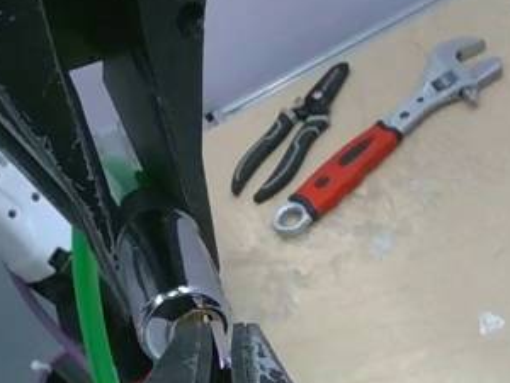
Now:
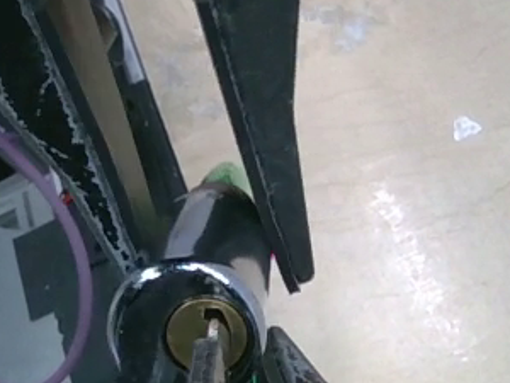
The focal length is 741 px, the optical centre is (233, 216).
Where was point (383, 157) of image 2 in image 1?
[416, 353]
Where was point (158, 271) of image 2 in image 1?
moved
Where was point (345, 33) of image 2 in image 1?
[375, 244]
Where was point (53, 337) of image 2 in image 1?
out of view
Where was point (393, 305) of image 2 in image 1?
out of view
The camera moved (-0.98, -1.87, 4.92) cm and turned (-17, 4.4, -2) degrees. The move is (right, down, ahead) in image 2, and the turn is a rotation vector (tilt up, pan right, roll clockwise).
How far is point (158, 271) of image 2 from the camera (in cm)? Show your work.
Match in image 1: it moved, so can't triangulate
Depth by eye ≈ 10.1 cm
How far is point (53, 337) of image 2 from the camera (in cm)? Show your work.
Match in image 1: out of view, so can't triangulate
Depth by eye ≈ 48.1 cm
